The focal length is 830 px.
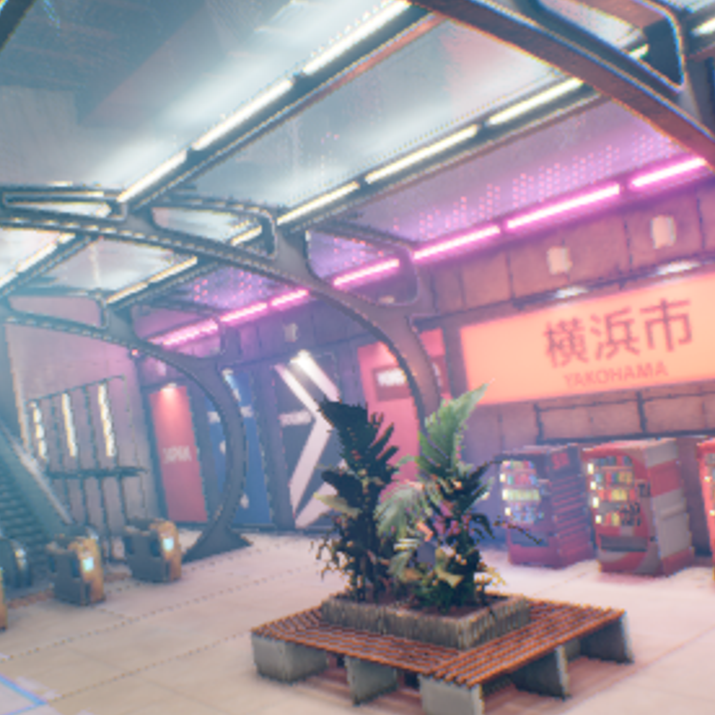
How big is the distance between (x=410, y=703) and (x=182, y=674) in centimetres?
370

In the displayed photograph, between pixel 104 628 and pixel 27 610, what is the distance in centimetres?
358

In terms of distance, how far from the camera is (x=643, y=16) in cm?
874

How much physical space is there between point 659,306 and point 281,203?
24.6 metres

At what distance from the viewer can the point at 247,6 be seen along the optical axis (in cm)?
2199

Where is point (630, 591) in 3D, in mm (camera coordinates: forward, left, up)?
(12525, -3981, -3524)

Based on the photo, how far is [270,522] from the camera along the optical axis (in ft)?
73.9

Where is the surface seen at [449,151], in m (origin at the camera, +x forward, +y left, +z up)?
(11.62, -1.18, 2.73)

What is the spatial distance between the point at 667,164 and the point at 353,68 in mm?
5995

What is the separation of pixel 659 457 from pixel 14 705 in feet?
33.7

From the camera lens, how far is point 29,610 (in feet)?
55.5

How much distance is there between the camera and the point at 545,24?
299 inches

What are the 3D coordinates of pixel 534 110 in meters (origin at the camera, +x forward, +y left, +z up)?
(10.57, -2.09, 2.95)

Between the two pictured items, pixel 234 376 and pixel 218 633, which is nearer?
pixel 218 633

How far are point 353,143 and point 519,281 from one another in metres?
35.0

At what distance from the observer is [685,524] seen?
44.7 feet

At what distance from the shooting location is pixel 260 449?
2259 centimetres

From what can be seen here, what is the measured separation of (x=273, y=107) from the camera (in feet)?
32.1

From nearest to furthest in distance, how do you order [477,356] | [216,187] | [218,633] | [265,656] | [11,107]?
[265,656], [218,633], [477,356], [11,107], [216,187]

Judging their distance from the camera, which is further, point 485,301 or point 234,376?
point 234,376

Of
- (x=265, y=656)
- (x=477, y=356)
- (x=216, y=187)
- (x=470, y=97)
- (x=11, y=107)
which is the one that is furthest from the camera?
(x=470, y=97)

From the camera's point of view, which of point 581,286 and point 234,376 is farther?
point 234,376

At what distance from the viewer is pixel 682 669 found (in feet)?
30.4
